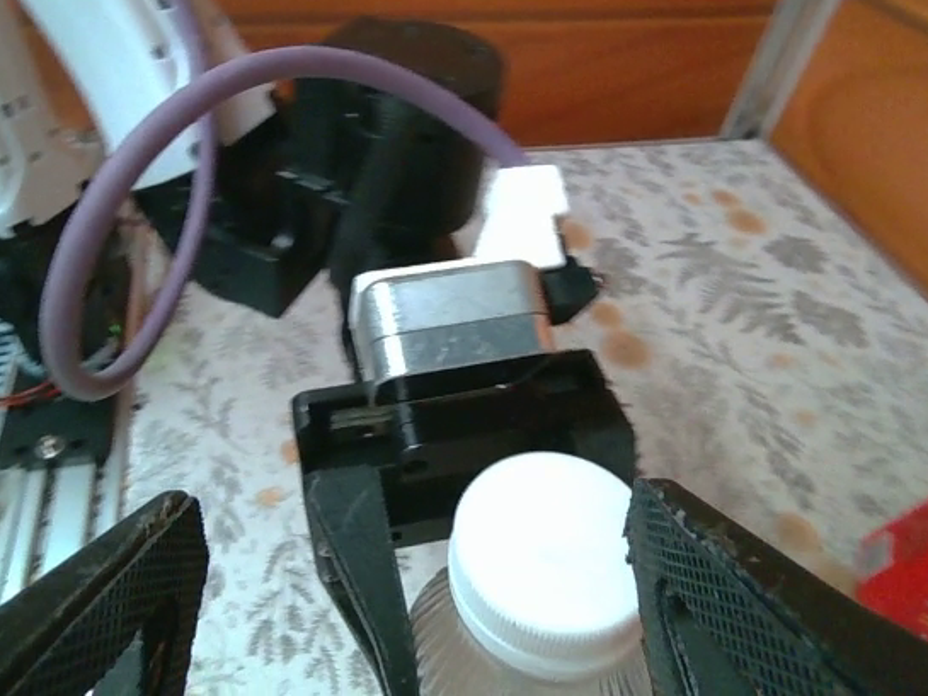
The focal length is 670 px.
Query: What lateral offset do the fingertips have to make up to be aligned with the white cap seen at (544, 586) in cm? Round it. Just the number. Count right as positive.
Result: +2
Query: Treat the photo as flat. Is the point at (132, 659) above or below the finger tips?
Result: below
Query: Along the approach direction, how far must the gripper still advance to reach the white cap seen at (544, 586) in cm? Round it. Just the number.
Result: 1
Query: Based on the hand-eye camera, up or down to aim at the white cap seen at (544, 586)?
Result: down
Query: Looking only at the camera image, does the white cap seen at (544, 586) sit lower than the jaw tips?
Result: yes
